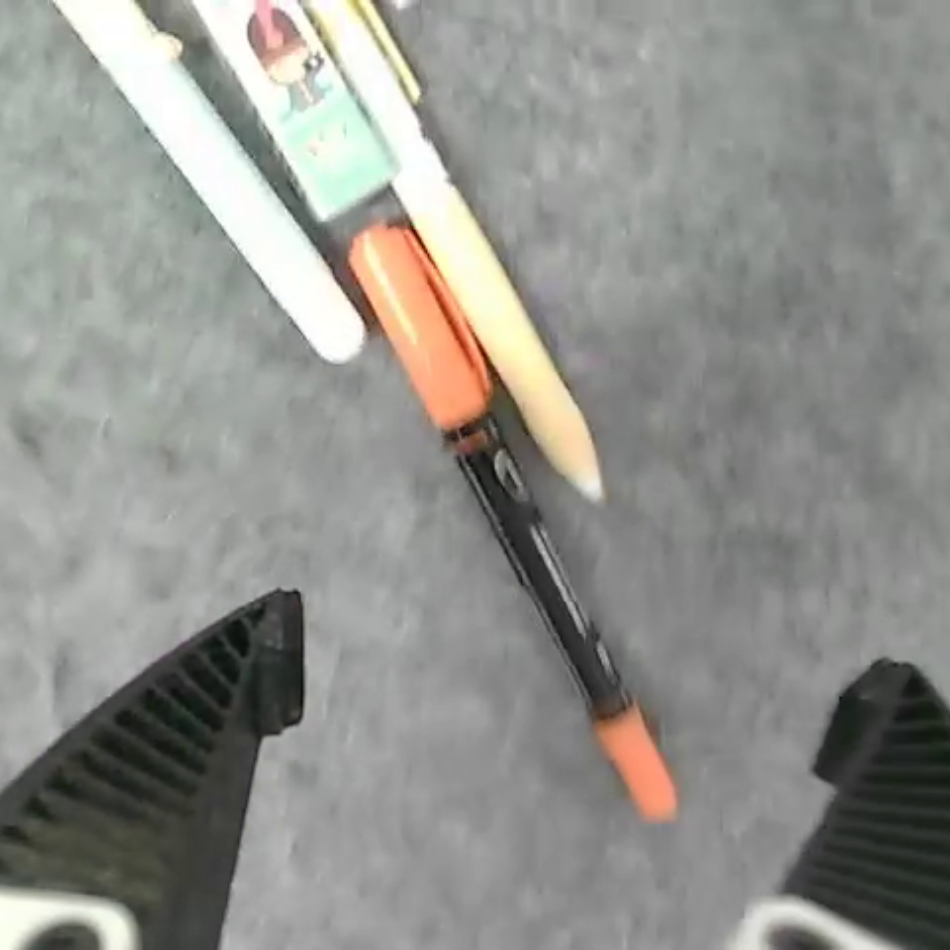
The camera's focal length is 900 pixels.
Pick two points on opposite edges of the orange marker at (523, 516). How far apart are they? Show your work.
Real size: about 14.6 cm
Endpoints: (374, 226), (674, 811)
Size in pixels = sqrt((674 - 374)^2 + (811 - 226)^2) = 657 px
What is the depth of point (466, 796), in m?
0.207
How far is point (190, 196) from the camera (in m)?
0.182
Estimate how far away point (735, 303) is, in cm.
19.4
